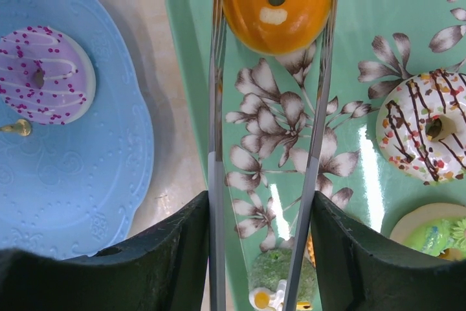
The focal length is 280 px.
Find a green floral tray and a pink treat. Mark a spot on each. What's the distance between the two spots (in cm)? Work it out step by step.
Green floral tray: pixel (402, 38), depth ~ 18.4 cm
Pink treat: pixel (46, 82), depth ~ 18.9 cm
Difference in the image plane ~ 24.3 cm
Depth difference = 18.9 - 18.4 = 0.5 cm
Distance = sqrt(difference in the image plane**2 + depth difference**2) = sqrt(24.3**2 + 0.5**2) = 24.3 cm
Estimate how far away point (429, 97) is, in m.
0.160
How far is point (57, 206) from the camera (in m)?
0.247
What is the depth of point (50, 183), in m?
0.244
